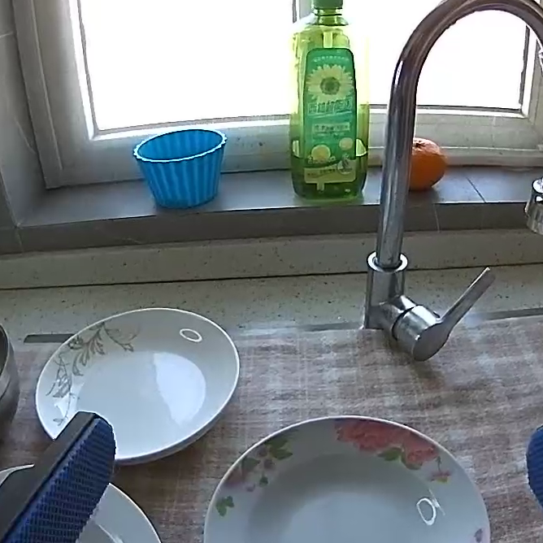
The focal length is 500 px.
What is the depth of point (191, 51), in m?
0.610
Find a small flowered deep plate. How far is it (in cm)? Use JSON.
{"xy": [345, 536], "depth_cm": 31.2}
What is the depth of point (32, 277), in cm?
59.1
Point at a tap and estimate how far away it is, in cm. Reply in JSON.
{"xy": [412, 326], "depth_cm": 43.1}
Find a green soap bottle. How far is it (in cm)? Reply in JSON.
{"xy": [331, 76], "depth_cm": 50.8}
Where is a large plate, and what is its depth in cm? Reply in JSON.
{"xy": [159, 374], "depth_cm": 43.7}
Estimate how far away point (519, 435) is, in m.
0.377
